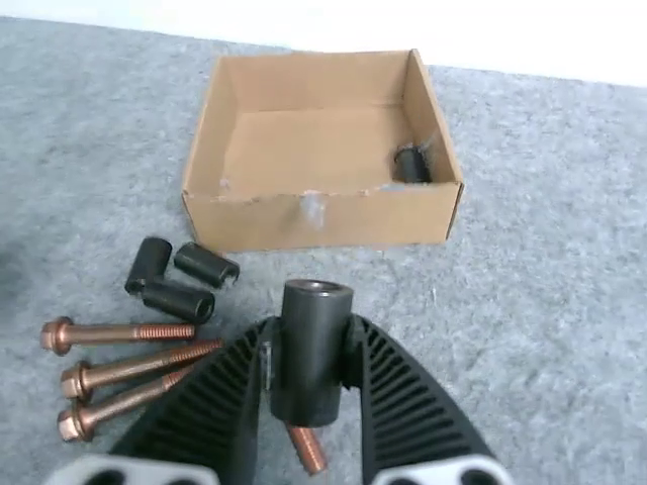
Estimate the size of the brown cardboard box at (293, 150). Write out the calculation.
Actual size ~ 15.0 cm
Edge pixels: (190, 154), (451, 145)
Apparent size = sqrt((451 - 190)**2 + (154 - 145)**2) = 261 px
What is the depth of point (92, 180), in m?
0.326
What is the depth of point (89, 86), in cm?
40.9
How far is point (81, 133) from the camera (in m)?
0.363
